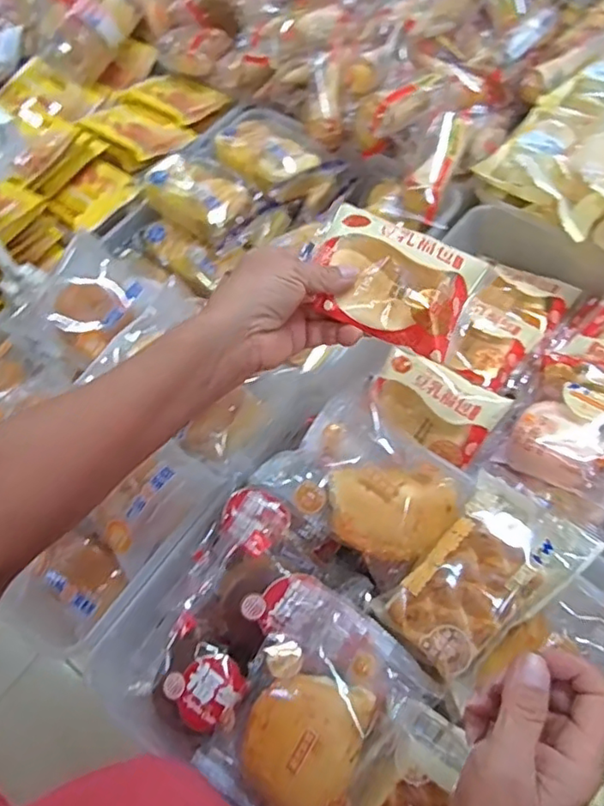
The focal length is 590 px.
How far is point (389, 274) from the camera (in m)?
0.383
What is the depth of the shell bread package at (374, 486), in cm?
42.9
